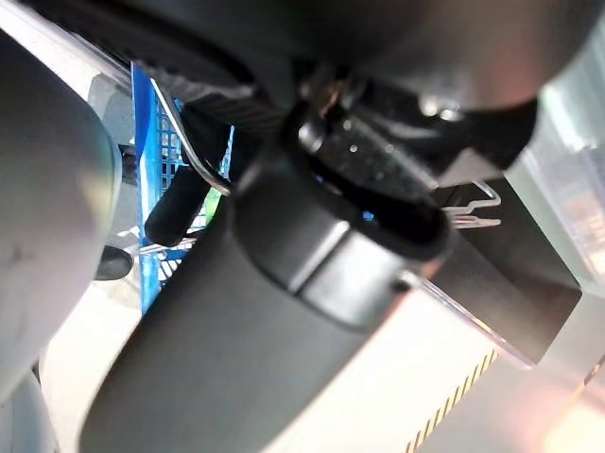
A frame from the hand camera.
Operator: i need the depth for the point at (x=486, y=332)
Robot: It's roughly 86.6 cm from the lens.
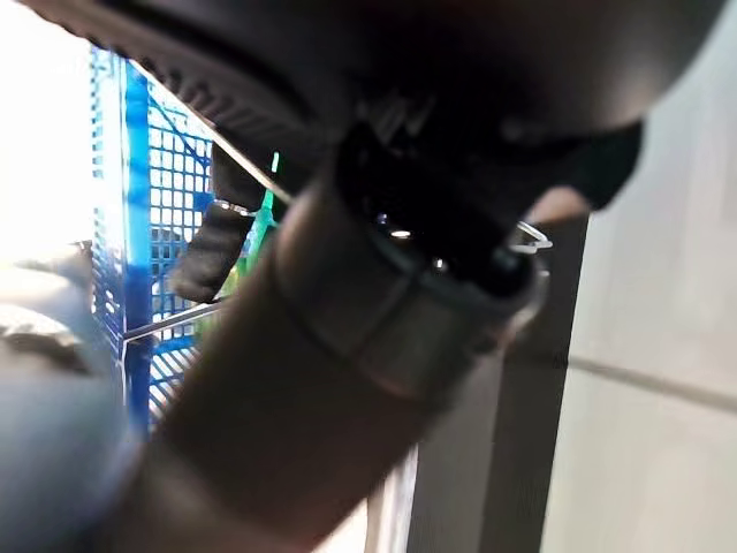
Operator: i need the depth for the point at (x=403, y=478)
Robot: It's roughly 53.2 cm from the lens.
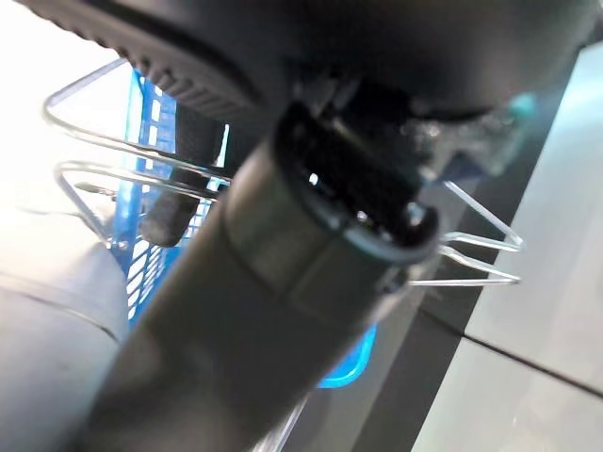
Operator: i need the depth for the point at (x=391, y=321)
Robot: It's roughly 55.9 cm from the lens.
